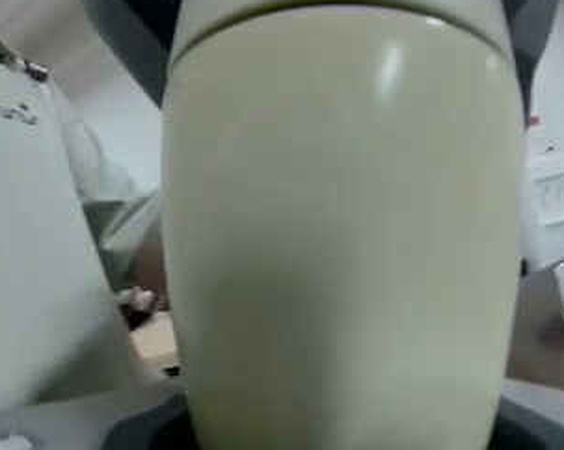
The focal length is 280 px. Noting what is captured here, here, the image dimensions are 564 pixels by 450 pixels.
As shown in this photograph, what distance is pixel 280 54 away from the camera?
0.133 ft

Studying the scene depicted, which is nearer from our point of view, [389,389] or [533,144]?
[389,389]

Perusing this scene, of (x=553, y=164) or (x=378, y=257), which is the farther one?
(x=553, y=164)

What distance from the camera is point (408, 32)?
3.6 cm

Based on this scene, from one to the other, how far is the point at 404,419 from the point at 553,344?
497mm

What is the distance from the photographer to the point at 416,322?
0.039 m

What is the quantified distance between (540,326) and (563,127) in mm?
2099

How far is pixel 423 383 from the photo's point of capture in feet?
0.130

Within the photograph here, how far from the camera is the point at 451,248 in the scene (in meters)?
0.038

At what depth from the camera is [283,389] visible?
44 mm

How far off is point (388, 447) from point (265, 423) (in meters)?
0.023

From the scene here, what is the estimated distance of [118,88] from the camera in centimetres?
176.4

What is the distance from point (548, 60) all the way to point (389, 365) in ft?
8.463

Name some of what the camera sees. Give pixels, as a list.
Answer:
- bottle [337, 287]

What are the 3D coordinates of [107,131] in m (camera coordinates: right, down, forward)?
(-1.212, -0.636, 1.819)

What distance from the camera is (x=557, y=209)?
1.233 m

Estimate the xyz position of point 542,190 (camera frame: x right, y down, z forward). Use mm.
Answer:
(1545, -233, 1243)
